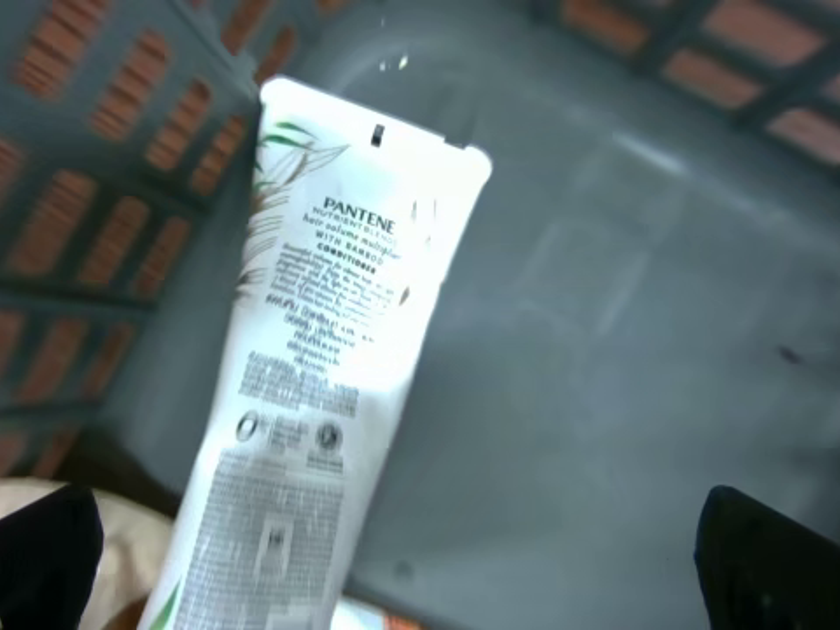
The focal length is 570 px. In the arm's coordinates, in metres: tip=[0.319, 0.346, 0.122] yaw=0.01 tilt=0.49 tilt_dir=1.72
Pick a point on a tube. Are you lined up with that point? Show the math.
Tube: at (366, 189)
Going straight down, the gripper lands at: (409, 420)
Error right in the image: about -0.012 m
Error up in the image: about 0.072 m
Image right, in the arm's axes = (cos(yaw), sin(yaw)) = (cos(0.01), sin(0.01)) = (1.000, 0.010)
Image up, in the arm's axes = (-sin(yaw), cos(yaw)) = (-0.010, 1.000)
Move = error right * image right + error up * image up = -0.012 * (1.000, 0.010) + 0.072 * (-0.010, 1.000) = (-0.013, 0.072) m
Target = tip + move = (0.319, 0.346) + (-0.013, 0.072) = (0.306, 0.418) m
Distance to move = sqrt((-0.013)^2 + 0.072^2) = 0.073 m
Lined up (within 0.02 m)? 0.073 >= 0.02, so no
